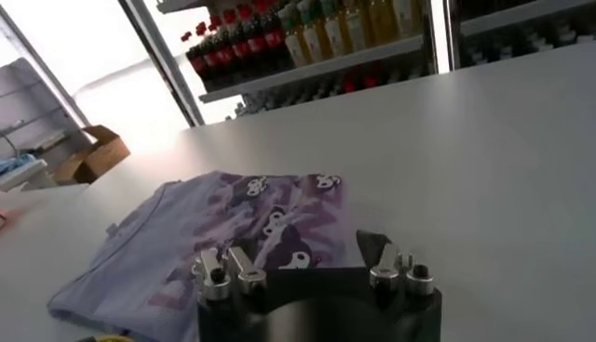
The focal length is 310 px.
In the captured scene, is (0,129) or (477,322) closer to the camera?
(477,322)

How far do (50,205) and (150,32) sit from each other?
162.4 centimetres

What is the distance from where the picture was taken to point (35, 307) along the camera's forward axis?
0.334 m

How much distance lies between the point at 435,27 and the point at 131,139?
2546 mm

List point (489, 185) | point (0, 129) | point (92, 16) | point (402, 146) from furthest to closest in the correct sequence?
point (0, 129) > point (92, 16) > point (402, 146) > point (489, 185)

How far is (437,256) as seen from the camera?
0.211 meters

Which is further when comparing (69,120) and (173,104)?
(69,120)

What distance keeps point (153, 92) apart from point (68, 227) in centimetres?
196.5

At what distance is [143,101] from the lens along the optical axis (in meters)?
2.279

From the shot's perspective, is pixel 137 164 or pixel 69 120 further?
pixel 69 120

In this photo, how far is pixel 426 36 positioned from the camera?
2.673 feet

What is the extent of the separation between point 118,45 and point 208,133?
1928mm

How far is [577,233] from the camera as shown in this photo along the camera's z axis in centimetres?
18.9

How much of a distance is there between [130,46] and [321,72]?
162.8cm

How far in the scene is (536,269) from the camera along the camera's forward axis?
179mm

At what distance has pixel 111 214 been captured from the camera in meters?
0.468

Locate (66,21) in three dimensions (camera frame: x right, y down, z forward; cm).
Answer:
(-160.4, -103.0, 206.6)

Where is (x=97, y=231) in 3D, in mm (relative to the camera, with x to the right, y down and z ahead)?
(-292, 85, 432)

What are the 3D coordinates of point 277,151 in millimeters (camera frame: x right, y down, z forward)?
(-35, -31, 444)

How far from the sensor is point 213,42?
1.121m

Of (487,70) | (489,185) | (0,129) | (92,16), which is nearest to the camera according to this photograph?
(489,185)

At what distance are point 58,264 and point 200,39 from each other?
989mm

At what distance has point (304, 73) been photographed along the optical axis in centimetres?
105.5
